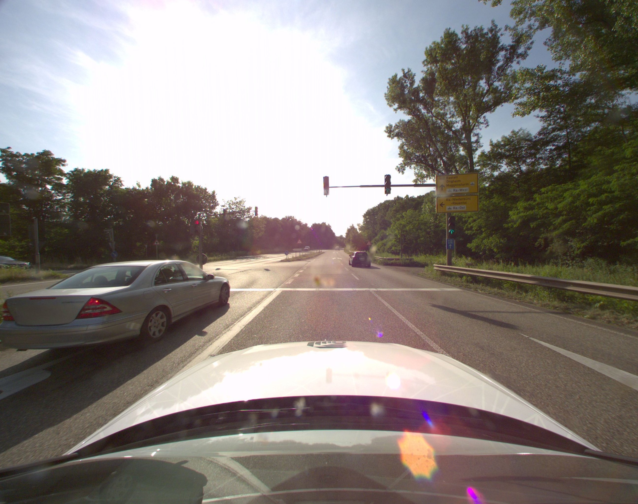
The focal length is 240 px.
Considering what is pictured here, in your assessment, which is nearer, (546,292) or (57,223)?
(546,292)

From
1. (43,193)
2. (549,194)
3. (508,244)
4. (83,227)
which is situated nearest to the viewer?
(549,194)

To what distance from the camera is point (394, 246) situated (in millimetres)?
41637

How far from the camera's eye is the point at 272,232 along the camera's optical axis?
3071 inches

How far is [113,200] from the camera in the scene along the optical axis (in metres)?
35.4

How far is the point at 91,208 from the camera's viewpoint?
36.2 metres

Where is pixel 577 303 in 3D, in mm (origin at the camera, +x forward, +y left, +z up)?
(6367, -6766, -1380)

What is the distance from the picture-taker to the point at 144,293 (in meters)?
3.96

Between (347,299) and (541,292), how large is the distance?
5.90m

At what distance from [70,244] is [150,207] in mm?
11431

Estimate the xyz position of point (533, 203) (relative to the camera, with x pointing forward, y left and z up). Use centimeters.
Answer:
(2062, -1810, 403)

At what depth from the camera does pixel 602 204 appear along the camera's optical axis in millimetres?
15103

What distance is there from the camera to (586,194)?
48.8ft

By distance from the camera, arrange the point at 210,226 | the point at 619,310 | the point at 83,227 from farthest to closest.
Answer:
the point at 210,226 → the point at 83,227 → the point at 619,310

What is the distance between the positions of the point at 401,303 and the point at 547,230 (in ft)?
80.3

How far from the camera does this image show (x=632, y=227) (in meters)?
16.4

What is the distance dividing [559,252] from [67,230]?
68.0 meters

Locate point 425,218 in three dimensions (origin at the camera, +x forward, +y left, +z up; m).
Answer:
(43.36, -18.57, 5.70)

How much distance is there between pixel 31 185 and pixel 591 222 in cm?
5788

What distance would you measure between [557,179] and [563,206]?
808 inches

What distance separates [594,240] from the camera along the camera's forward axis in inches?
645

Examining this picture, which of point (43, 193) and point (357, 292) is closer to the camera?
point (357, 292)

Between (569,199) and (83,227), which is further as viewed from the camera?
(83,227)
